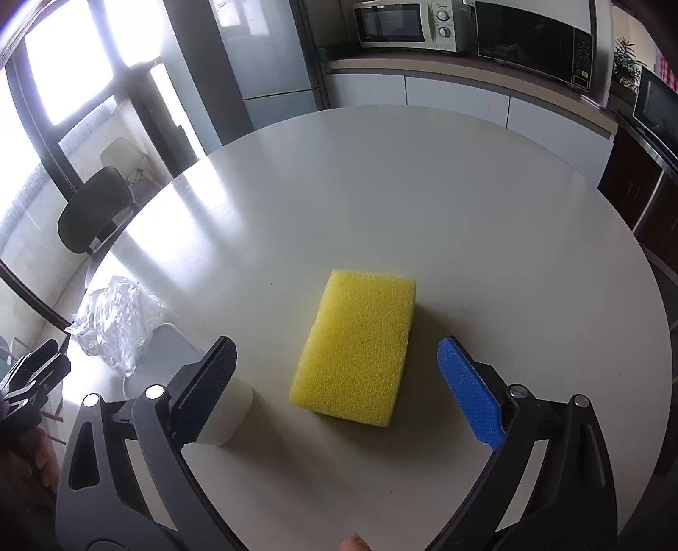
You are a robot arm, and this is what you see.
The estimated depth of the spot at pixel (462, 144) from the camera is 30.2 cm.
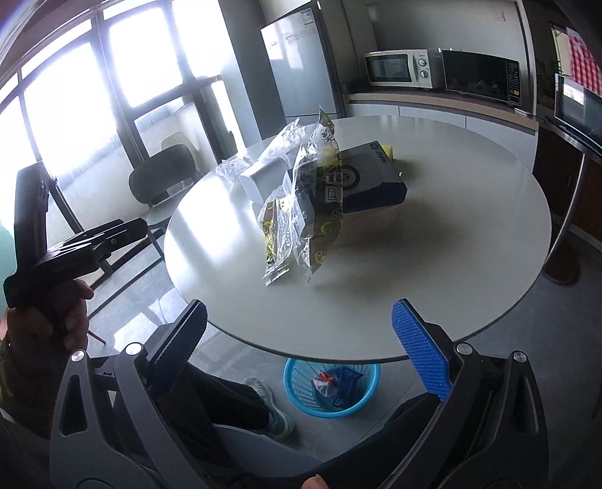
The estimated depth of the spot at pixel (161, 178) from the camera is 134.4 cm.
